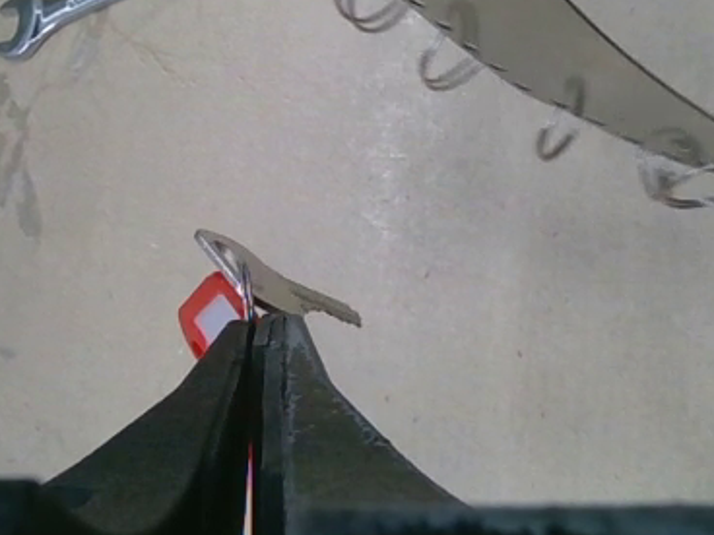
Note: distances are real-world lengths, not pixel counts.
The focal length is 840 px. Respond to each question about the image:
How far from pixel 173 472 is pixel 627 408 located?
20.4 centimetres

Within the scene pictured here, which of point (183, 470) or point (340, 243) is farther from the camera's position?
point (340, 243)

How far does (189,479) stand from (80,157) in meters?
0.309

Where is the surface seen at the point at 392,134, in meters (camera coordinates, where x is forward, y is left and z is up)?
(0.302, -0.013, 0.049)

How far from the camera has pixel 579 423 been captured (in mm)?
265

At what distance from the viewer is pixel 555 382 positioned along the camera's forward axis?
0.881 feet

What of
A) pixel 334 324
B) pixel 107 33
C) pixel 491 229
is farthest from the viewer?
pixel 107 33

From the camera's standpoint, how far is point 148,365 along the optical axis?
0.335 meters

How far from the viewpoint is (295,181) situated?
316 mm

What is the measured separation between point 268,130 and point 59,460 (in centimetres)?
16.3

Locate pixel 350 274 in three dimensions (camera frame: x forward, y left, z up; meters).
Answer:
(0.302, 0.003, -0.002)

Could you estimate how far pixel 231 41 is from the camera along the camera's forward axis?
1.104 feet

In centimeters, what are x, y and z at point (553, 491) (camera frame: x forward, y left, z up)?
(26.6, -6.0, -6.8)

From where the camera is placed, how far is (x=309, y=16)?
1.057 feet

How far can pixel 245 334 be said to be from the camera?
138 millimetres

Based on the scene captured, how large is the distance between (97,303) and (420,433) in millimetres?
150

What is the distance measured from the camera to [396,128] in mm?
301

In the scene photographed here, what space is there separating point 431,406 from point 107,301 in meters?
0.147

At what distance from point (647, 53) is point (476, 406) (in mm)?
127

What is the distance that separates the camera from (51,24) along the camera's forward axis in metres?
0.377

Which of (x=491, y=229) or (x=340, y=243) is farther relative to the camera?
(x=340, y=243)

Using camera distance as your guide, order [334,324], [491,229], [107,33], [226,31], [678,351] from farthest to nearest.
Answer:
[107,33] > [226,31] > [334,324] > [491,229] > [678,351]

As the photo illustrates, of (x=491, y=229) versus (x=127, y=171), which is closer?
(x=491, y=229)
